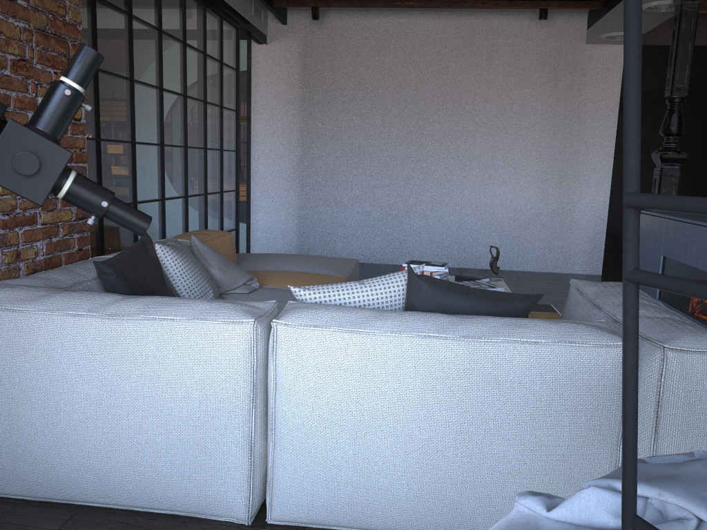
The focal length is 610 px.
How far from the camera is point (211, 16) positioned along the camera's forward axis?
5040 mm

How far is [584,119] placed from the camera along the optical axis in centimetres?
647

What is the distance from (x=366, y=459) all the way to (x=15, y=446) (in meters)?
1.08

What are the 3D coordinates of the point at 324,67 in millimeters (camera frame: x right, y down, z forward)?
(-320, -2195, 6684)

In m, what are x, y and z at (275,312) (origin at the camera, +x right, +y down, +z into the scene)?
(-0.25, 0.14, 1.97)

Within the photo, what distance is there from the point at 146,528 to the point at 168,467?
0.20 metres

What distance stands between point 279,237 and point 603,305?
5.18 m

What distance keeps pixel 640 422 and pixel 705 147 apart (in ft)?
23.8

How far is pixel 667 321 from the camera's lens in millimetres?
1854

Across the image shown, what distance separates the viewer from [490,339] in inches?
67.8

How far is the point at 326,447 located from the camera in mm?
1769

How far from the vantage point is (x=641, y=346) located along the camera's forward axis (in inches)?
69.2

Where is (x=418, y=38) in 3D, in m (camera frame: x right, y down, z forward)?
(0.69, -2.45, 6.53)

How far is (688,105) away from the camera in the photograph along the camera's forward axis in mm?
8253

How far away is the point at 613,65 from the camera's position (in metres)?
6.36

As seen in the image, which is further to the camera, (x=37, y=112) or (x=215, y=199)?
(x=215, y=199)

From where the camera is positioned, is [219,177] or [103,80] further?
[219,177]

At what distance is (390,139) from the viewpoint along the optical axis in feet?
22.1

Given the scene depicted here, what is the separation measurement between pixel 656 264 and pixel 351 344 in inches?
126

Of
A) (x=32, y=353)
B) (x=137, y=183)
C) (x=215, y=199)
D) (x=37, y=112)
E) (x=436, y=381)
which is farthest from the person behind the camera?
(x=215, y=199)

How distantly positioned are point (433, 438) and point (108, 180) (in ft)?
8.59

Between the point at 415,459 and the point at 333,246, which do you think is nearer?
the point at 415,459

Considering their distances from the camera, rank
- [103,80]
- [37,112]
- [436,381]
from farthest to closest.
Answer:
[103,80] > [436,381] > [37,112]
